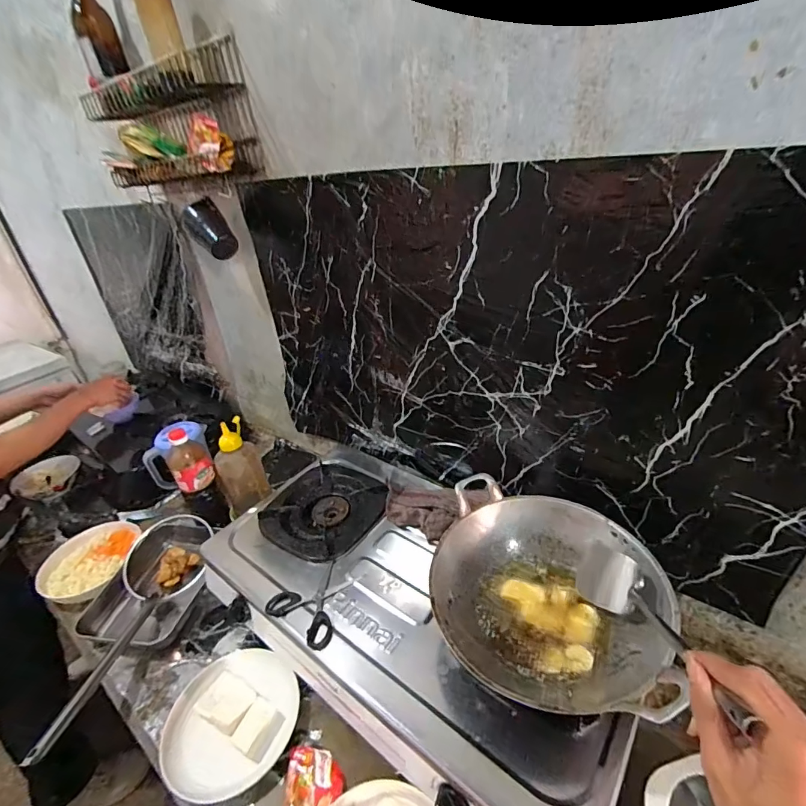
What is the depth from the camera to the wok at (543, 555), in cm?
56.2
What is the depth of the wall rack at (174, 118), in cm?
78.0
